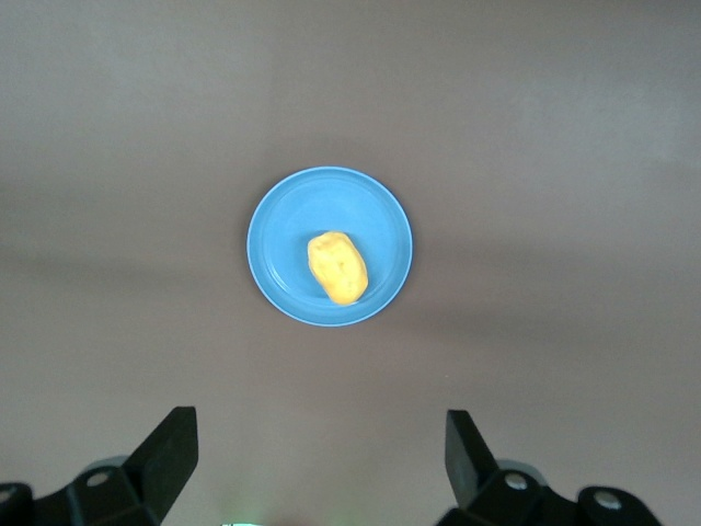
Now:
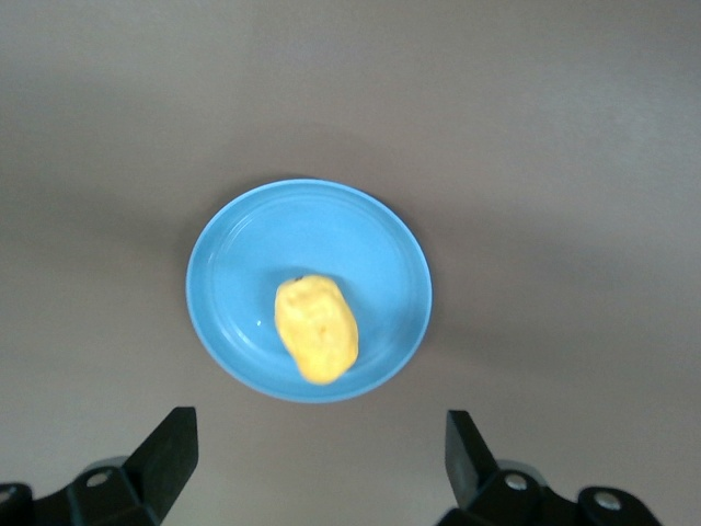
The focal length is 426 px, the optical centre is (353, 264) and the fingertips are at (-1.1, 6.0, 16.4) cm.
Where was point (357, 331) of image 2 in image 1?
[365, 267]
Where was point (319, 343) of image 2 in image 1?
[340, 272]
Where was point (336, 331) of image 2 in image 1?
[350, 263]
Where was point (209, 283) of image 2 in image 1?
[261, 245]
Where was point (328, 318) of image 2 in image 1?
[344, 255]
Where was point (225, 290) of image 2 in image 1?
[271, 252]
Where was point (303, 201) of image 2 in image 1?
[320, 183]
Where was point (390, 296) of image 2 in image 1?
[384, 242]
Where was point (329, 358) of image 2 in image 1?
[348, 283]
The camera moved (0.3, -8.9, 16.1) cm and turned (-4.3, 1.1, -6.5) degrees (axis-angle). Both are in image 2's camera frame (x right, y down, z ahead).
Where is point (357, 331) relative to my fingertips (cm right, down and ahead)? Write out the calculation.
Same point in image 1: (365, 267)
Lens distortion: small
With the camera's turn undone = (365, 267) rotated by (4.3, -1.1, 6.5) degrees = (358, 236)
Shift in y = 236 - 331 = -95 px
Pixels from centre = 236 - 264 = -28 px
Depth = (focal length * move down - pixels from centre * move ahead) / shift = (426 * (-8.9) - (-28) * 16.1) / (-95) = (-3791.4 - (-450.8)) / (-95) = -3340.6 / (-95) = 35.2 cm
Right of the camera = (x - centre x) * depth / focal length = (357 - 353) * 35.2 / 426 = 0.3 cm
Down from the camera = (y - centre y) * depth / focal length = (331 - 264) * 35.2 / 426 = 5.5 cm
Offset = (right, down, depth) - fingertips = (0.3, 5.5, 35.2) - (-1.1, 6.0, 16.4) = (1.4, -0.5, 18.8) cm
Is that point where the fingertips would close? no
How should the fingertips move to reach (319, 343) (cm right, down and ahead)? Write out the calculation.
Same point in image 1: (340, 272)
Lens distortion: small
With the camera's turn undone = (340, 272) rotated by (4.3, -1.1, 6.5) degrees = (333, 238)
Shift in y = 238 - 343 = -105 px
Pixels from centre = 238 - 264 = -26 px
Depth = (focal length * move down - pixels from centre * move ahead) / shift = (426 * (-8.9) - (-26) * 16.1) / (-105) = (-3791.4 - (-418.6)) / (-105) = -3372.8 / (-105) = 32.1 cm
Right of the camera = (x - centre x) * depth / focal length = (319 - 353) * 32.1 / 426 = -2.6 cm
Down from the camera = (y - centre y) * depth / focal length = (343 - 264) * 32.1 / 426 = 6.0 cm
Offset = (right, down, depth) - fingertips = (-2.6, 6.0, 32.1) - (-1.1, 6.0, 16.4) = (-1.5, 0.0, 15.7) cm
Is that point where the fingertips would close? no
